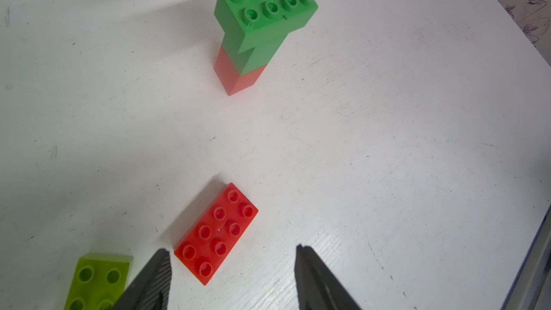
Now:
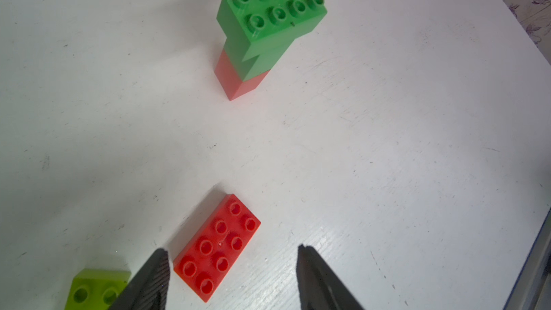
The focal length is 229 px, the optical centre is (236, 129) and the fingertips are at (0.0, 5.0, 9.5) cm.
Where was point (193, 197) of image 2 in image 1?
[193, 186]
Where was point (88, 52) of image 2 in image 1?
[94, 49]
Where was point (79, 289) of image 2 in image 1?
[84, 269]
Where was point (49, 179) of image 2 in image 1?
[57, 167]
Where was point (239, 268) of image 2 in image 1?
[238, 255]
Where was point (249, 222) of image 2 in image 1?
[246, 210]
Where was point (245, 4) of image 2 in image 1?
out of view
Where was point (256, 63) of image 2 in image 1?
[252, 56]
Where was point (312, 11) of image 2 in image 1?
[303, 5]
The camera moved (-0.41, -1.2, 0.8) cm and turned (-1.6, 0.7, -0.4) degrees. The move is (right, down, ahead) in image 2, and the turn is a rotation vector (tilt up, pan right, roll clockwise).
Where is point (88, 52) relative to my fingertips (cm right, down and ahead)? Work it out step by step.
Match in image 1: (94, 49)
Lens distortion: small, but non-square pixels can throw off triangulation
Depth ≈ 19.2 cm
Right of the camera ≈ -12.5 cm
Down from the camera ≈ -6.1 cm
Offset = (right, down, depth) - fingertips = (-12.5, -6.1, 19.2) - (0.0, 5.0, 9.5) = (-12.5, -11.1, 9.7) cm
Between the fingers? no
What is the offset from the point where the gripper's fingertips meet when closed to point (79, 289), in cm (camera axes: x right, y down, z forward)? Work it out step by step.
Match in image 1: (84, 269)
Lens distortion: small
With the camera's turn undone = (84, 269) rotated by (1.6, -0.7, 0.4) degrees = (82, 260)
Shift in y = 260 - 289 = -29 px
Pixels from centre = 260 - 129 = 131 px
Depth = (focal length * move down - pixels from centre * move ahead) / shift = (229 * (-1.2) - 131 * 0.8) / (-29) = (-274.8 - 104.8) / (-29) = -379.6 / (-29) = 13.1 cm
Right of the camera ≈ -9.0 cm
Down from the camera ≈ 8.6 cm
Offset = (right, down, depth) - fingertips = (-9.0, 8.6, 13.1) - (0.0, 5.0, 9.5) = (-9.0, 3.6, 3.6) cm
Between the fingers? no
